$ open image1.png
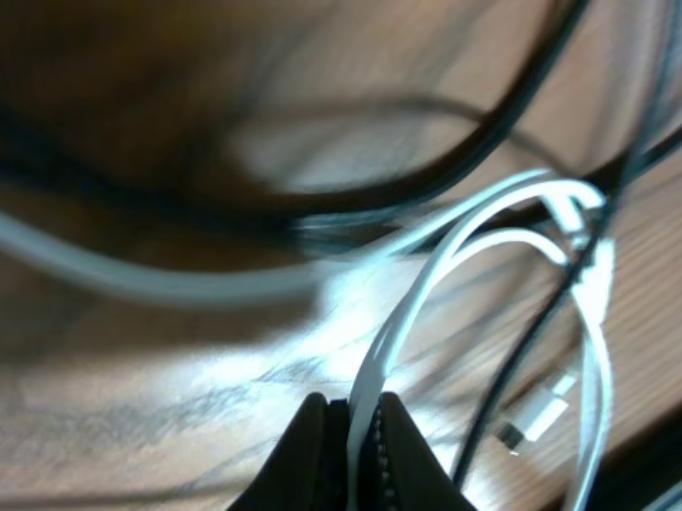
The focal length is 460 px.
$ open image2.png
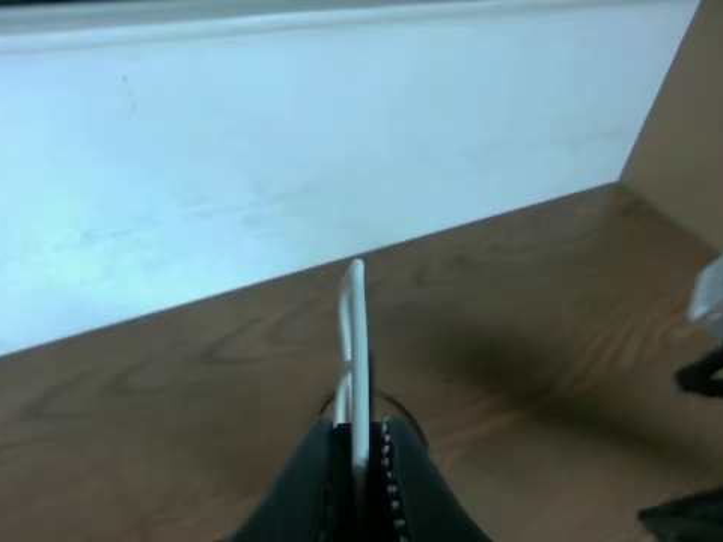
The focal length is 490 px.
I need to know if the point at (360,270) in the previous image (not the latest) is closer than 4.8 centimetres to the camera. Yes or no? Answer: No
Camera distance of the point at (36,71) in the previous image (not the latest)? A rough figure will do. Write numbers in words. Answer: Eight centimetres
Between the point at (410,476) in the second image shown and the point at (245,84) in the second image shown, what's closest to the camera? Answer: The point at (410,476) in the second image shown
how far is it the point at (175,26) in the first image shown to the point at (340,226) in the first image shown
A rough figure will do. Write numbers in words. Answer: Five centimetres
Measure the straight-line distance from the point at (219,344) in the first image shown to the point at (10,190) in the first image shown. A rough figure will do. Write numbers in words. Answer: Five centimetres
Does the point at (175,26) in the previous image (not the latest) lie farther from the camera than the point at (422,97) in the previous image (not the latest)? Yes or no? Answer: No
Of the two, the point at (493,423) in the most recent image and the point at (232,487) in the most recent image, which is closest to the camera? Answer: The point at (232,487) in the most recent image
